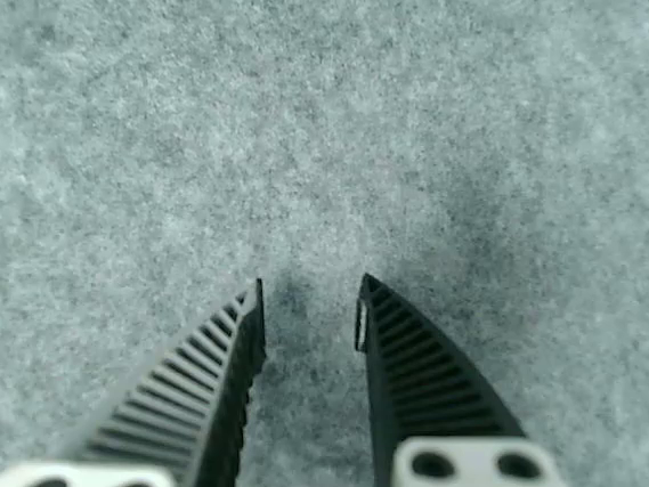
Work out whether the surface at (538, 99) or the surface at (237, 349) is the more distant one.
surface at (538, 99)

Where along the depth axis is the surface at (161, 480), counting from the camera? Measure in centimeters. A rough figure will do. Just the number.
7

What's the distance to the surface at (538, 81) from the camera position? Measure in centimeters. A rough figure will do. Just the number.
15

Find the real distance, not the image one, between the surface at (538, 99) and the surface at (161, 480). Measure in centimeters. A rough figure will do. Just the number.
13

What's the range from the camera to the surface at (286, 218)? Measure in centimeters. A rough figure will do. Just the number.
13

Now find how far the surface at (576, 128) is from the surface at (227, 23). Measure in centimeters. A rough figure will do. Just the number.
10

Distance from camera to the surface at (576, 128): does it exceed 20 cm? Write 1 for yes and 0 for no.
0

